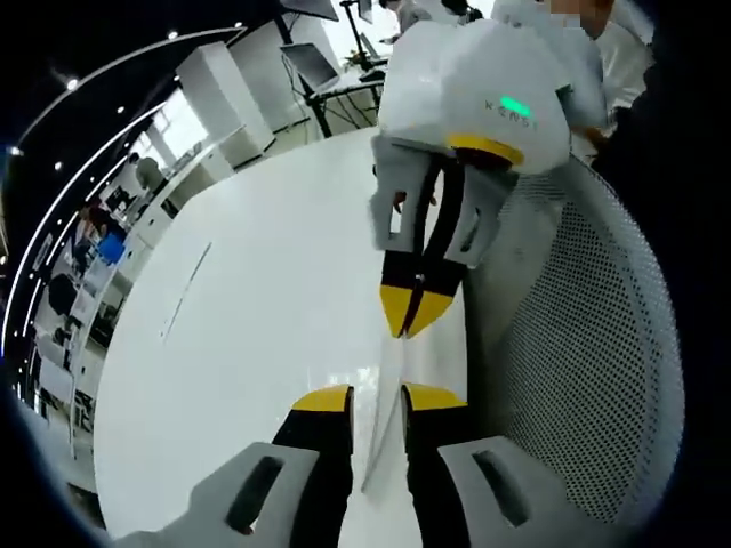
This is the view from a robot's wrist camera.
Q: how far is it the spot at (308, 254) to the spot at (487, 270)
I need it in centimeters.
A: roughly 26.9 cm
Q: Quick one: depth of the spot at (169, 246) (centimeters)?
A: roughly 70.3 cm
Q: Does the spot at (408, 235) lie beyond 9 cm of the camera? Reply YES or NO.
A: YES
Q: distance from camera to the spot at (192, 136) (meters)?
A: roughly 3.288 m
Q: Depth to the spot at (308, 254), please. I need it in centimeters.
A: roughly 38.4 cm
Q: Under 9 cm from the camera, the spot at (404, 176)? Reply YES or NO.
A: NO
